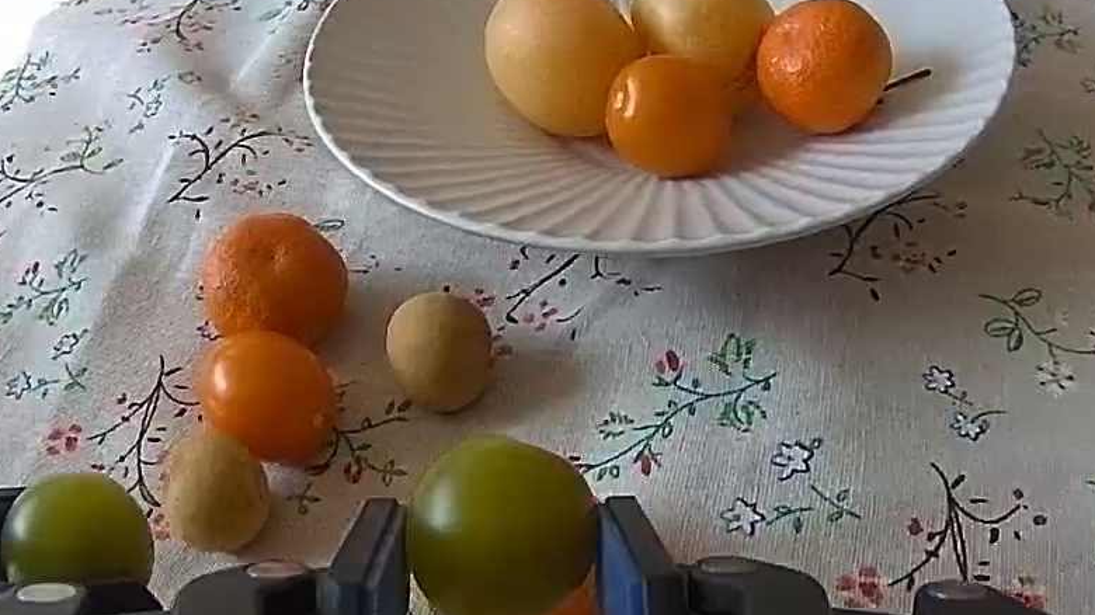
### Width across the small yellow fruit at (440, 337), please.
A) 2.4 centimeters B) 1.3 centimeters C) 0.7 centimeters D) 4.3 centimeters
A

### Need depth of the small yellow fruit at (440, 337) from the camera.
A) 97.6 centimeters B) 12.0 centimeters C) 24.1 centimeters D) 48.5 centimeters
C

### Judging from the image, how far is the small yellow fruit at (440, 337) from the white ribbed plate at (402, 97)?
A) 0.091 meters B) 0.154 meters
A

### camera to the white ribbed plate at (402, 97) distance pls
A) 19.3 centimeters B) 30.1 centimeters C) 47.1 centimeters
B

